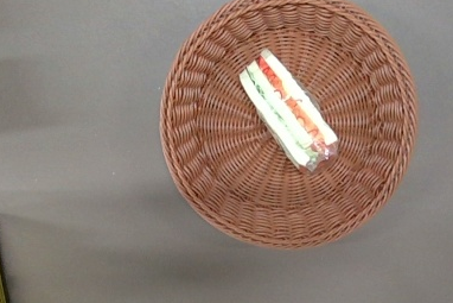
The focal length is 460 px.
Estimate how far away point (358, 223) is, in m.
0.554
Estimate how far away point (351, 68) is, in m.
0.541
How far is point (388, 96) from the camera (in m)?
0.530
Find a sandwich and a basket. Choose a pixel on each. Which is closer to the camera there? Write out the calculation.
Sandwich: pixel (287, 111), depth ≈ 48.1 cm
Basket: pixel (211, 162), depth ≈ 57.9 cm
Depths: 48.1 < 57.9
Answer: sandwich
